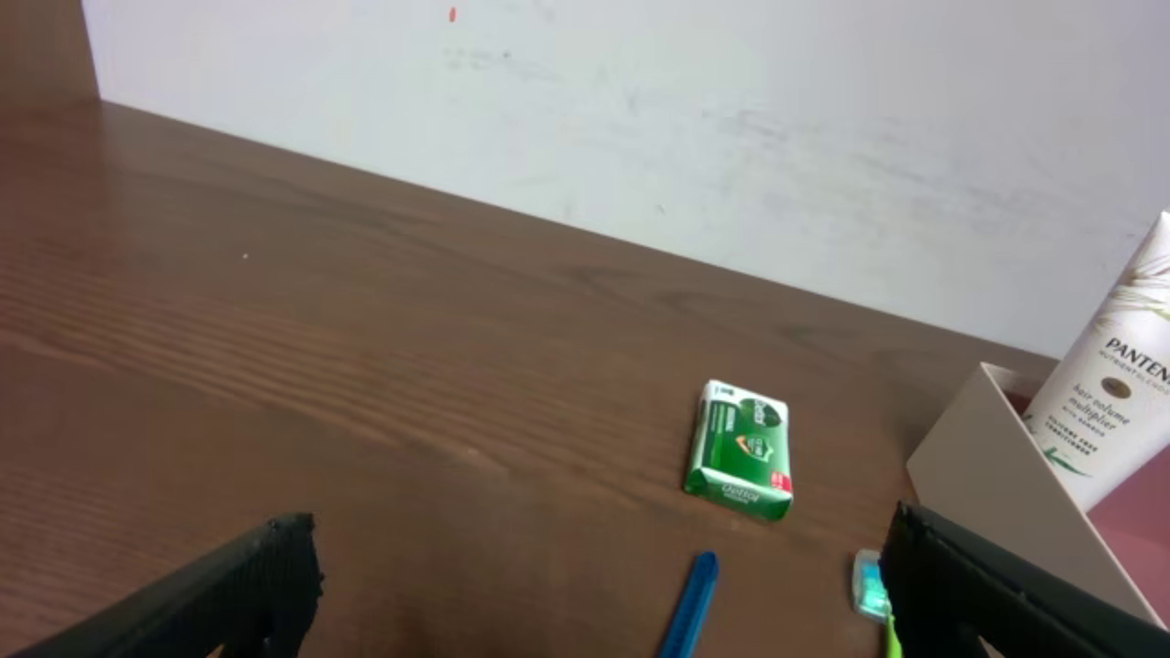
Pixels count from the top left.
Left or right: which direction should I push the box at pixel x=989, y=485 to close its gap with the photo's centre line?

left

If the green packet at pixel x=737, y=472 is towed to the right on screen, is it being pulled toward the tube?

yes

Which direction would be a mistaken instruction for sliding from the green packet at pixel x=737, y=472 over to the tube in this image, right or left?

left

